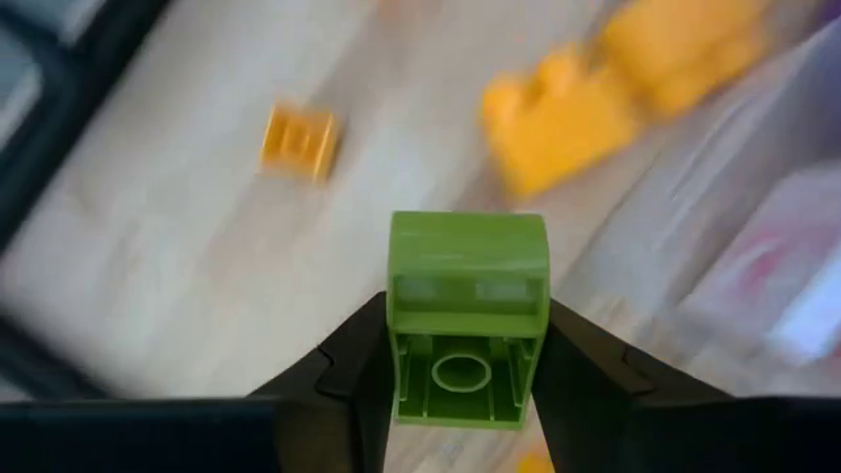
the green brick at (x=467, y=319), width
Give it in mm. A rough figure will do.
Answer: 31 mm
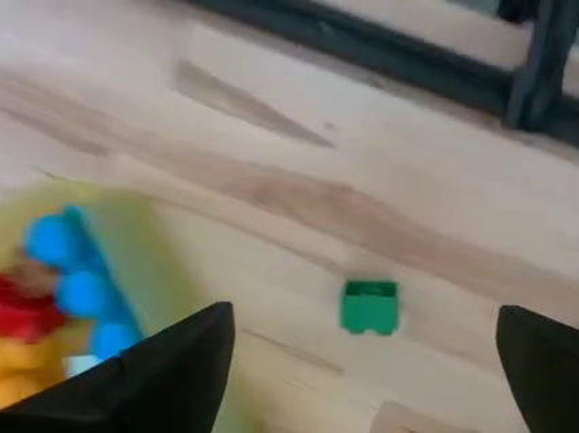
the small green brick at (x=369, y=306), width
Give it in mm. A rough figure will do.
Answer: 33 mm
